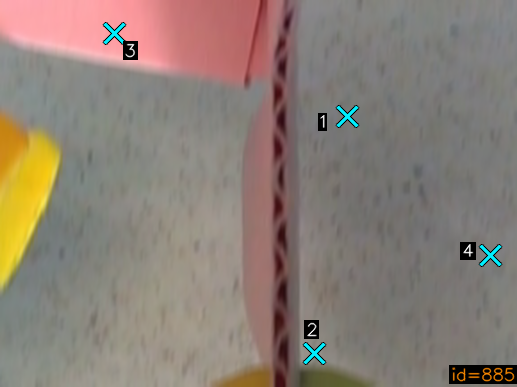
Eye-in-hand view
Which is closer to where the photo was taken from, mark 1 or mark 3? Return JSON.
{"value": "mark 3"}
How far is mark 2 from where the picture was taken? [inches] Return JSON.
{"value_in": 12.2}
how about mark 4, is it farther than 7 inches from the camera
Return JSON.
{"value": true}
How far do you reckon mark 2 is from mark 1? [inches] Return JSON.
{"value_in": 4.3}
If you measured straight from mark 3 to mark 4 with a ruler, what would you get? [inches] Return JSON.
{"value_in": 7.0}
